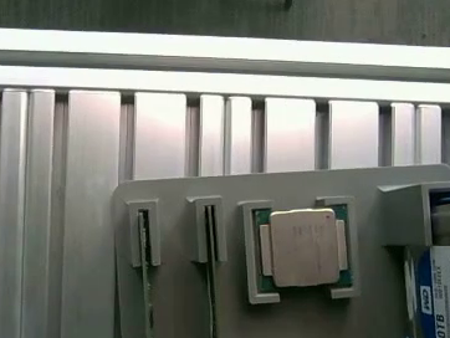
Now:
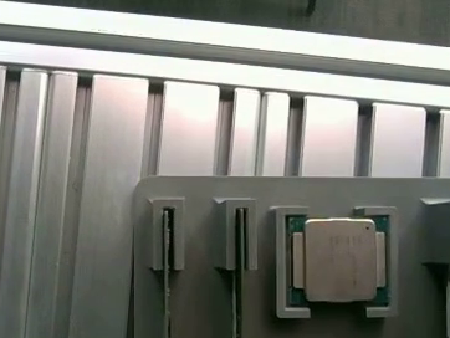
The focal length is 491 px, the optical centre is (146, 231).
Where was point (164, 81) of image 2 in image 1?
[135, 92]
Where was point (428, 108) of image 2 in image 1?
[380, 102]
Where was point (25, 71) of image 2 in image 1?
[6, 91]
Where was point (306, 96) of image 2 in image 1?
[266, 98]
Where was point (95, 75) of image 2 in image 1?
[70, 91]
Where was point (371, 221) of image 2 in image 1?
[330, 210]
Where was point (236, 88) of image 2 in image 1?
[202, 95]
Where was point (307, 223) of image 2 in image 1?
[272, 215]
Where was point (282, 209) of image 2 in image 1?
[249, 204]
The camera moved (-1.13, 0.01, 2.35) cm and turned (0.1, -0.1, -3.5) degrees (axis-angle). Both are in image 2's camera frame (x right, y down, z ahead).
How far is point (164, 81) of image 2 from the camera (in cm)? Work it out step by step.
Match in image 1: (135, 92)
Lens distortion: small
Corrected for the turn = (135, 92) rotated by (-0.1, 0.1, 3.5) degrees = (144, 93)
Shift in x = 144 − 164 = -20 px
Pixels from centre = 144 − 146 = -2 px
Depth = (focal length × move right − pixels from centre × move ahead) / shift = (491 × (-1.13) − (-2) × 2.35) / (-20) = (-554.83 − (-4.7)) / (-20) = -550.13 / (-20) = 27.5 cm
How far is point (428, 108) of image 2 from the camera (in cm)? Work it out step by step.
Match in image 1: (380, 102)
Lens distortion: small
Corrected for the turn = (380, 102) rotated by (-0.1, 0.1, 3.5) degrees = (388, 117)
Shift in x = 388 − 428 = -40 px
Pixels from centre = 388 − 146 = 242 px
Depth = (focal length × move right − pixels from centre × move ahead) / shift = (491 × (-1.13) − 242 × 2.35) / (-40) = (-554.83 − 568.7) / (-40) = -1123.53 / (-40) = 28.1 cm
